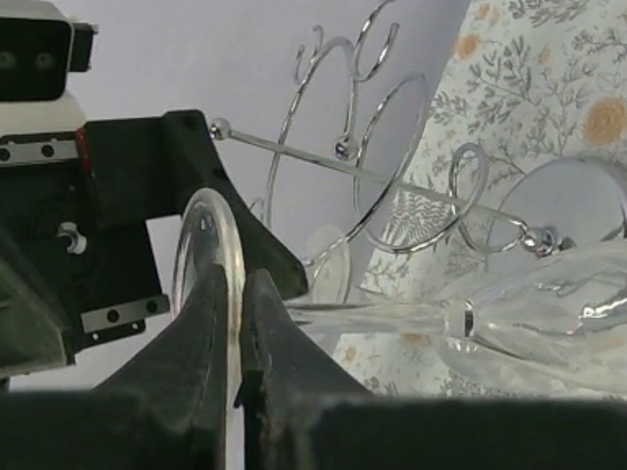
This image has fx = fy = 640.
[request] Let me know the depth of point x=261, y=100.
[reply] Roughly 742 millimeters.
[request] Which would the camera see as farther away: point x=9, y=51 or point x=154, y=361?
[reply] Point x=9, y=51.
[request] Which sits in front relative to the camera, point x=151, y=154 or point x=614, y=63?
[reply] Point x=151, y=154.
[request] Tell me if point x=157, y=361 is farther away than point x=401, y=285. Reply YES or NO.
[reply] NO.
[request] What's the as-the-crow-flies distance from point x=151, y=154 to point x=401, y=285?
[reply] Roughly 457 millimeters.
